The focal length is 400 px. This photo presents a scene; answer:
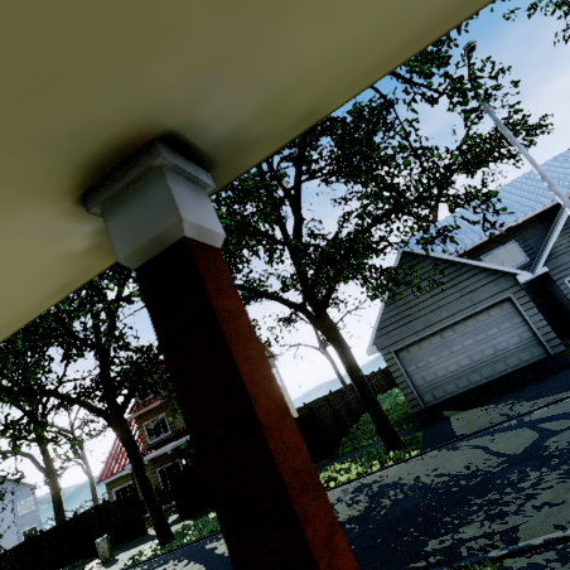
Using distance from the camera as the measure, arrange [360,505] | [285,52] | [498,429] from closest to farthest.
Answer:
[285,52], [360,505], [498,429]

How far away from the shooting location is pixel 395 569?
7029 millimetres

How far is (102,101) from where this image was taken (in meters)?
0.60

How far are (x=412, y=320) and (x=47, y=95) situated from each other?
18155 millimetres

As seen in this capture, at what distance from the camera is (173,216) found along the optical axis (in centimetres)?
72

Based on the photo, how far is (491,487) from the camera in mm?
8390

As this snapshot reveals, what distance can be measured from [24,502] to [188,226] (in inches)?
2461

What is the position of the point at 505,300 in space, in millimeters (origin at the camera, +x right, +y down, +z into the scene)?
(8568, 496, 16683)

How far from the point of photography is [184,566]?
12799mm

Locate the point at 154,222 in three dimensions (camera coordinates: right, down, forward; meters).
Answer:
(-0.25, -0.12, 0.73)

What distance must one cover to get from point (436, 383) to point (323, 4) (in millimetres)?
18254

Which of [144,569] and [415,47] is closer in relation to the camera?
[415,47]

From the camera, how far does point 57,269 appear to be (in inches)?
39.3

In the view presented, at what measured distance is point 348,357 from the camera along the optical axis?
51.9ft

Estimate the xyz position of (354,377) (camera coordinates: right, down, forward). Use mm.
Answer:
(2512, 3311, 15539)

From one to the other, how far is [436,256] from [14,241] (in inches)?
704

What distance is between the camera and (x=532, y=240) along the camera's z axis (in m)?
23.5

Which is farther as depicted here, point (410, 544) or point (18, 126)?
point (410, 544)

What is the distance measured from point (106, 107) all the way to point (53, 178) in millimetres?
189

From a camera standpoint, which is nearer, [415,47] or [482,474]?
[415,47]

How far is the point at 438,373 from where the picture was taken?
1732cm

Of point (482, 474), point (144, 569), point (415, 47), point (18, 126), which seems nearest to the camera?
point (18, 126)

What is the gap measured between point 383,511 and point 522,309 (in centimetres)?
1039
